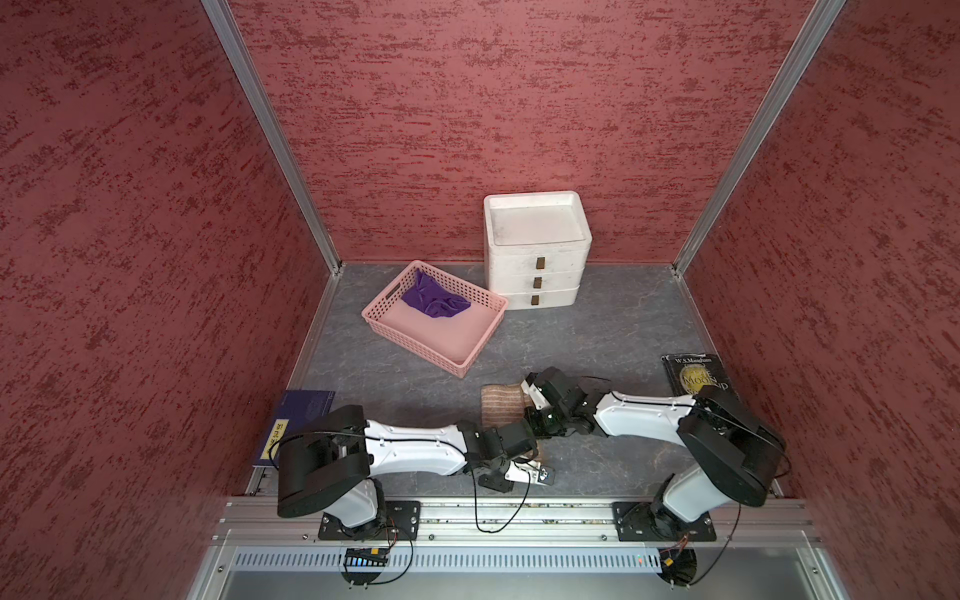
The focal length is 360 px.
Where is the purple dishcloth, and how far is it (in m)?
(428, 296), 1.100 m
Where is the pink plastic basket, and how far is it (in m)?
(454, 343), 1.039 m
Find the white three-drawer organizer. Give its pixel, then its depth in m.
(534, 267), 0.977 m
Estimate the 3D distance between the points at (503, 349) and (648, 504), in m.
0.492
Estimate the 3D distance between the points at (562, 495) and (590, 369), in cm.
32.9
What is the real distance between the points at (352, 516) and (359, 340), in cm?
52.2
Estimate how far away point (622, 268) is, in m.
1.234
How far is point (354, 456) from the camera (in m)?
0.434
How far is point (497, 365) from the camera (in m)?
0.991
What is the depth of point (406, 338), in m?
0.966
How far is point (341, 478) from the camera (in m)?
0.419
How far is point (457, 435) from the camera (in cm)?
58.2
